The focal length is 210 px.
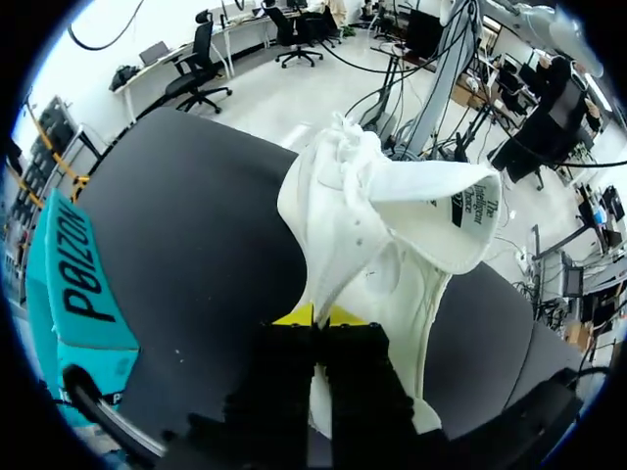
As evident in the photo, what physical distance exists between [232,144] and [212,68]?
1.985 m

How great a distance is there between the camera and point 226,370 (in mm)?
190

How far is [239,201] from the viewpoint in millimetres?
287

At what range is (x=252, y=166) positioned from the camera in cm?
31.4

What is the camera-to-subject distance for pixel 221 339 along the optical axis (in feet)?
0.677

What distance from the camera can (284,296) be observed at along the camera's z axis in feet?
0.762

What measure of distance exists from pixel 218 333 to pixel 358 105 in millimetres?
2000

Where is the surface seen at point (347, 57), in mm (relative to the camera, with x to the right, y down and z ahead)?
(442, -2632, 2297)

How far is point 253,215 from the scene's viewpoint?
27.6cm

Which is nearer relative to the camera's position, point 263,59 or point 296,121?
point 296,121

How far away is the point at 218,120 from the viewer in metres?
1.560

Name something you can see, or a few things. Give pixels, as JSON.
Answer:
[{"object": "tongue", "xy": [431, 196]}]

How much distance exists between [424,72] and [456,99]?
1.027m

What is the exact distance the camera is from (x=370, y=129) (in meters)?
0.918

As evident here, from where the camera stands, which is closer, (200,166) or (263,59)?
(200,166)

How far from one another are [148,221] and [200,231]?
12.8cm

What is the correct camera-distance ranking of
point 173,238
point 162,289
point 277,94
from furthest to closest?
point 277,94 > point 173,238 > point 162,289

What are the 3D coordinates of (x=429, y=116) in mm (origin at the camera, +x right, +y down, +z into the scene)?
(438, -450, 635)
